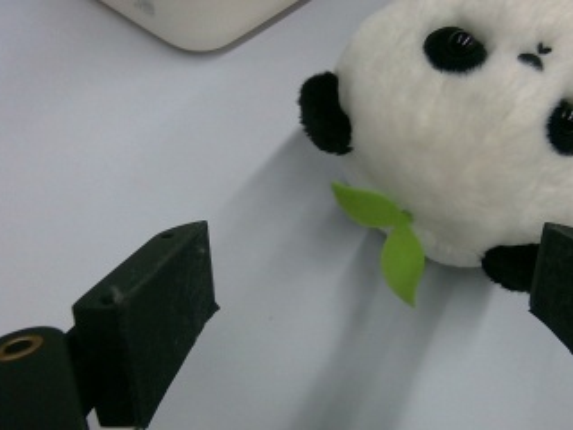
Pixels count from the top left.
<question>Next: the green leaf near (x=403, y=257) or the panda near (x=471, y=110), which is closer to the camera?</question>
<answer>the panda</answer>
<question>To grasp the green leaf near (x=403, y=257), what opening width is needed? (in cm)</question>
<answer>around 1.7 centimeters</answer>
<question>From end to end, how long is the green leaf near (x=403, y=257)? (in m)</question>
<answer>around 0.030 meters</answer>
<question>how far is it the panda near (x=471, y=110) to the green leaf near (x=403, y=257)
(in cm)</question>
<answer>around 6.3 centimeters</answer>
